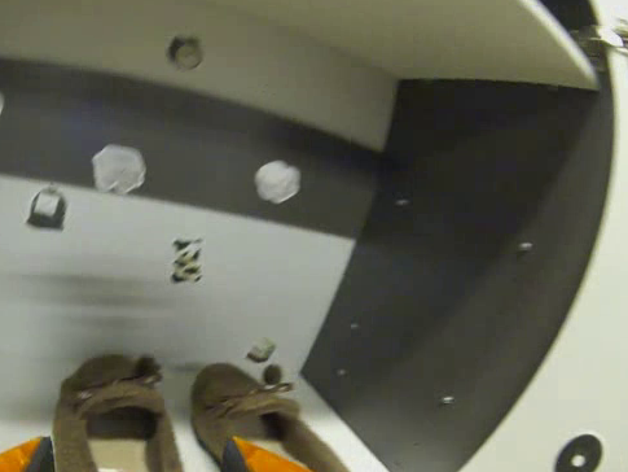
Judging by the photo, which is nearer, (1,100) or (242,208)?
(1,100)

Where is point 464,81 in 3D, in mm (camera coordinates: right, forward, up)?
(168, 378, 171)

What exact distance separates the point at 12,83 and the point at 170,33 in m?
0.144

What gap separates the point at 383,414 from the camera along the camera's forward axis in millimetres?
383

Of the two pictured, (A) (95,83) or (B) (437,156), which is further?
(B) (437,156)

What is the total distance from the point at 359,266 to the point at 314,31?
0.921ft

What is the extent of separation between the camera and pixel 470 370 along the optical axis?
0.322 m

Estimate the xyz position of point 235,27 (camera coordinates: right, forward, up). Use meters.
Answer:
(-0.052, 0.334, 0.215)

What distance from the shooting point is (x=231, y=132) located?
366 millimetres

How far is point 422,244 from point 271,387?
20.7 centimetres

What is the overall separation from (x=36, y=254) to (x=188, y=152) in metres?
0.173

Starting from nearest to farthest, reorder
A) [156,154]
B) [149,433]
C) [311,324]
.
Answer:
[149,433] → [156,154] → [311,324]

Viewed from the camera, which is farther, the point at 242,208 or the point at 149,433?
the point at 242,208

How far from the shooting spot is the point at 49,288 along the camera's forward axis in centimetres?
31.5

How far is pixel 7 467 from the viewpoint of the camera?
0.084 m

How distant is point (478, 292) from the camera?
1.109 feet

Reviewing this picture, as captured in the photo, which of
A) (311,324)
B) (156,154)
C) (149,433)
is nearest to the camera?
(149,433)

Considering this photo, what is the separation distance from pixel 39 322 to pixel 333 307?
0.326 metres

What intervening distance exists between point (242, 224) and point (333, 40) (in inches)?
9.19

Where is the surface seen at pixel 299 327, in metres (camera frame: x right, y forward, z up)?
(-0.013, 0.482, -0.120)

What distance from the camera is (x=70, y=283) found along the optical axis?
0.325 metres

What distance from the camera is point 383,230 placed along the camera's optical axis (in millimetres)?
449

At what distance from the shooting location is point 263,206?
1.330 ft
